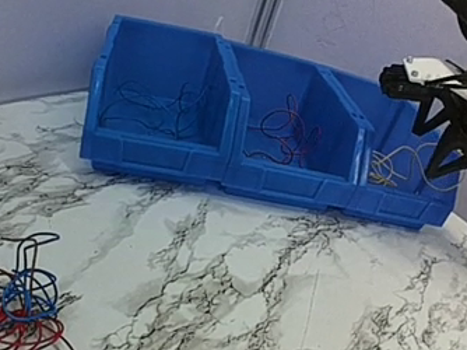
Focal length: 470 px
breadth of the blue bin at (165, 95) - 151 millimetres
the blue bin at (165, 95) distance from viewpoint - 677 millimetres
